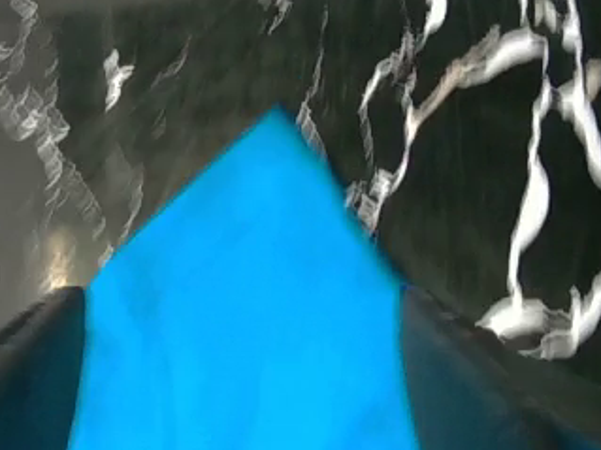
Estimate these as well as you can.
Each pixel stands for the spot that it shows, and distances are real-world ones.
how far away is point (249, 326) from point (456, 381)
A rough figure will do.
I'd say 5 in.
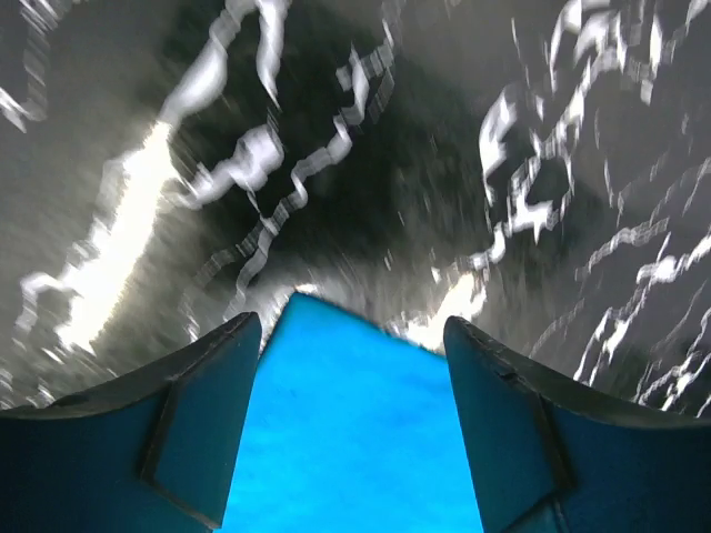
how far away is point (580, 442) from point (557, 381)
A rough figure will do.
I'd say 1 in.
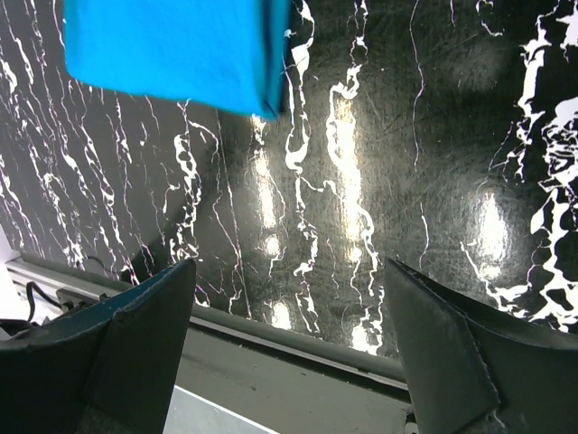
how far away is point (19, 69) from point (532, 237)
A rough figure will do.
I'd say 23 in.
